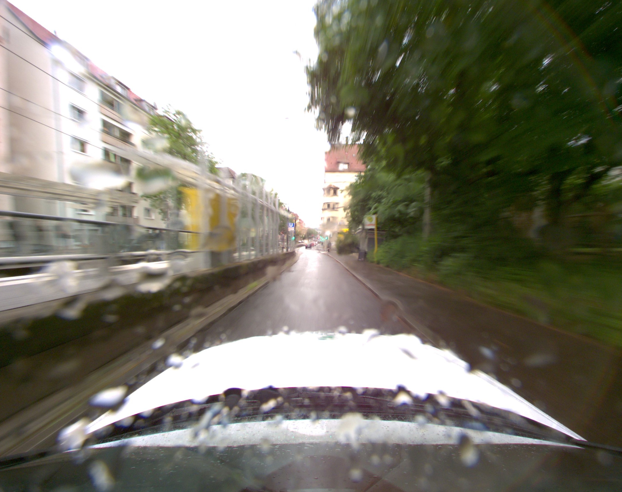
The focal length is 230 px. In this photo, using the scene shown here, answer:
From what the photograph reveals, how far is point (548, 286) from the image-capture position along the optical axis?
4.72 meters

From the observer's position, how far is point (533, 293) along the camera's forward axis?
4.69m

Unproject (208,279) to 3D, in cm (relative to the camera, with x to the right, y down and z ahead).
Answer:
(-240, 79, 525)

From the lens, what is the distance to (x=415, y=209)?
13043 millimetres

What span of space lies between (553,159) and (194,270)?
757 cm

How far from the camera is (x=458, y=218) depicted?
7406mm

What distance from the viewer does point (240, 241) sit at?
7971mm

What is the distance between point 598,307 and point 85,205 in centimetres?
1989

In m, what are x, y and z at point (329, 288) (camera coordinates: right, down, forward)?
(0.46, 1.48, 7.90)

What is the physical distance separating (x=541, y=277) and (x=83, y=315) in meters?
7.97

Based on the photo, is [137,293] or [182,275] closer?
[137,293]

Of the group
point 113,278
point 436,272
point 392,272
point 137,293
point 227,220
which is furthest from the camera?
point 392,272

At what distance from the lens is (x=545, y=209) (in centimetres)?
796

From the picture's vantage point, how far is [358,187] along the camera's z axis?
8.60 m

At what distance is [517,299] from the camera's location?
15.5 ft

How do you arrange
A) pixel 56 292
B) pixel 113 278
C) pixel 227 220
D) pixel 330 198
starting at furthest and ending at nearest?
pixel 330 198, pixel 227 220, pixel 113 278, pixel 56 292

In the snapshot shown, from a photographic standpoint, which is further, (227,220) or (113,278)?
(227,220)

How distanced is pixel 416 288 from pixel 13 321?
25.6ft

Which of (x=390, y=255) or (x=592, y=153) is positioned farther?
(x=390, y=255)

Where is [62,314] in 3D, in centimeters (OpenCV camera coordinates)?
(-245, 67, 226)

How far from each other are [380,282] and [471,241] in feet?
10.7

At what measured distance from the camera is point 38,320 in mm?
2084

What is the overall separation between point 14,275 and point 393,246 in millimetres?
13705
